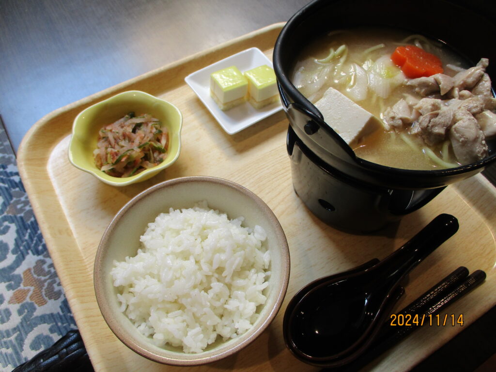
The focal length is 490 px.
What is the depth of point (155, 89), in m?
0.502
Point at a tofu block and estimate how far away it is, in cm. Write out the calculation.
Position in the image: (346, 116)
Endpoints: (321, 98), (370, 132)
Size in pixels = √((370 − 321)² + (132 − 98)²) = 60 px
Real size ≈ 4.0 cm
Depth = focal length × real size ÷ size in pixels = 490 × 4.0 ÷ 60 = 32.7 cm
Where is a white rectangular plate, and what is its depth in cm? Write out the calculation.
Position in the image: (242, 110)
Endpoints: (222, 59), (244, 128)
Size in pixels = √((244 − 222)² + (128 − 59)²) = 72 px
Real size ≈ 7.1 cm
Depth = focal length × real size ÷ size in pixels = 490 × 7.1 ÷ 72 = 48.3 cm
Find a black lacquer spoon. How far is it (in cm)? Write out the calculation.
Position in the image: (356, 301)
Endpoints: (292, 351), (456, 219)
Size in pixels = √((456 − 292)² + (351 − 219)²) = 211 px
Real size ≈ 15.3 cm
Depth = focal length × real size ÷ size in pixels = 490 × 15.3 ÷ 211 = 35.5 cm
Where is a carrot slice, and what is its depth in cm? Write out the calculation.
Position in the image: (416, 61)
Endpoints: (391, 54), (442, 69)
Size in pixels = √((442 − 391)² + (69 − 54)²) = 53 px
Real size ≈ 4.0 cm
Depth = focal length × real size ÷ size in pixels = 490 × 4.0 ÷ 53 = 37.0 cm
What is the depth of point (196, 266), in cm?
35.1
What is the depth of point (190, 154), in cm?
45.6
